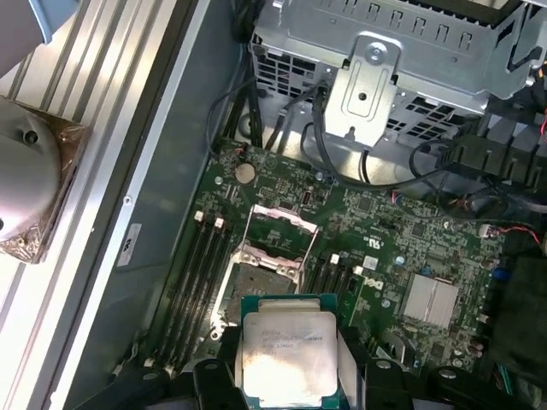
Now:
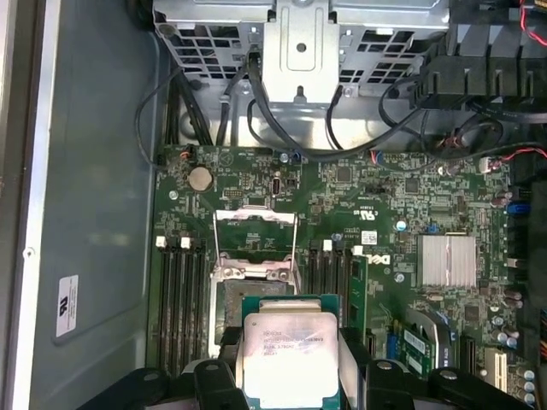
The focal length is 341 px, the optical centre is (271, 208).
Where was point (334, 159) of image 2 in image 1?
[360, 189]
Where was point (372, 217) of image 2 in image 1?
[377, 246]
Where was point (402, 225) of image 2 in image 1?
[401, 260]
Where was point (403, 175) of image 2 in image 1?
[414, 219]
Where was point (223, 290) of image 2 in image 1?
[237, 271]
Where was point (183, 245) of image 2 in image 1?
[216, 224]
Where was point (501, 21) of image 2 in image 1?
[527, 121]
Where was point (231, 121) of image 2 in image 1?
[282, 132]
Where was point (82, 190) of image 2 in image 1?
[163, 160]
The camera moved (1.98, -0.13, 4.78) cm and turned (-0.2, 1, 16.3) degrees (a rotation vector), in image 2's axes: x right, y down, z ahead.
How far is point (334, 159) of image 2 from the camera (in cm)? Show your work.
Same point in image 1: (360, 189)
Lens distortion: small
With the camera's turn undone = (360, 189) rotated by (0.2, -1, -16.3) degrees = (345, 165)
Disparity in x = 345 - 334 = 11 px
Pixels from centre = 345 - 271 = 74 px
Depth = (focal length * move right - pixels from centre * move ahead) / disparity = (341 * 1.98 - 74 * 4.78) / 11 = (675.18 - 353.72) / 11 = 321.46 / 11 = 29.2 cm
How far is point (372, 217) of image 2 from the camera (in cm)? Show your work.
Same point in image 1: (377, 246)
Lens distortion: small
With the camera's turn undone = (377, 246) rotated by (0.2, -1, -16.3) degrees = (377, 214)
Disparity in x = 377 - 372 = 5 px, too small to triangulate
Estimated depth ≈ 28.8 cm
